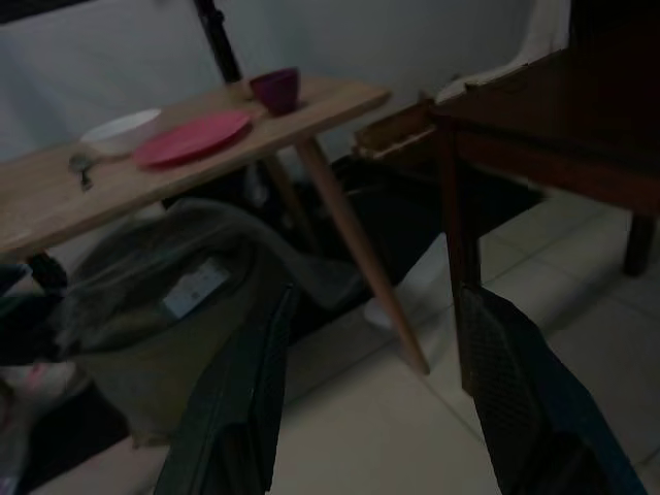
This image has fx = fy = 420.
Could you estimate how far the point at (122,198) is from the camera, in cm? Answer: 58.1 centimeters
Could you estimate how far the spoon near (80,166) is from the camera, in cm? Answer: 76.1 centimeters
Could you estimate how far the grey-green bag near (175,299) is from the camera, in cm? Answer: 85.2 centimeters
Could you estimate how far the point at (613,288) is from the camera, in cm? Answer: 102.6 centimeters
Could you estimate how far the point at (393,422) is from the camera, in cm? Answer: 91.1 centimeters
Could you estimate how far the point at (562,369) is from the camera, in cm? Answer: 7.9 centimeters
